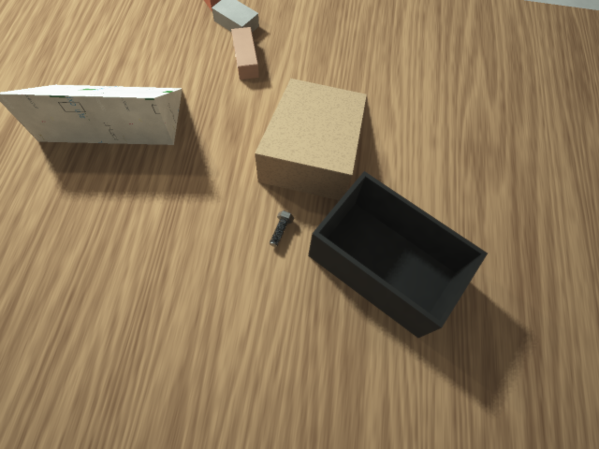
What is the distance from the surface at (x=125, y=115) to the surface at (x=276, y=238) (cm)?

20.4 centimeters.

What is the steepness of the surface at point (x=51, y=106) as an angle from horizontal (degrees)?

90°.

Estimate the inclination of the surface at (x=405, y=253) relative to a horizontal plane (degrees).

0°.

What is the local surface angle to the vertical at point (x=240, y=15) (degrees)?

90°.

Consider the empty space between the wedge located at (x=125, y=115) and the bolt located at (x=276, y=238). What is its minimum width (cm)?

15.3 centimeters.

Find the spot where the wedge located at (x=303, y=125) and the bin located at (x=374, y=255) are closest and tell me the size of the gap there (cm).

0.8 centimeters.

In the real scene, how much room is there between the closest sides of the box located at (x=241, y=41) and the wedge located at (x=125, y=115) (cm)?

7.3 centimeters.

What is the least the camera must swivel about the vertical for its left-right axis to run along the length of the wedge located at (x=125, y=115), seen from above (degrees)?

0°.

